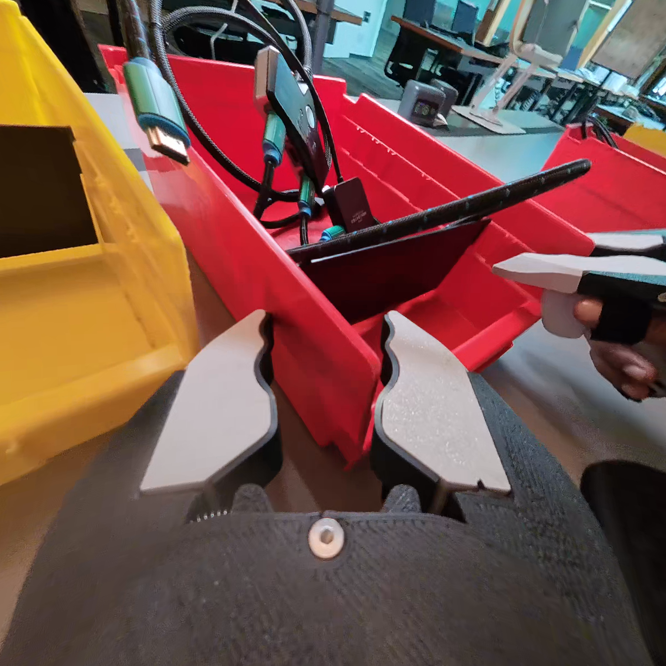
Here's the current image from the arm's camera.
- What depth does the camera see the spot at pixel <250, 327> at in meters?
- 0.112 m.
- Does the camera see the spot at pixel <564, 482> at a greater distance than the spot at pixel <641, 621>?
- No.
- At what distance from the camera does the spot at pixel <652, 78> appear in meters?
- 3.911 m.
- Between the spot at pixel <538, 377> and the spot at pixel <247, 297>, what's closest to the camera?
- The spot at pixel <247, 297>.
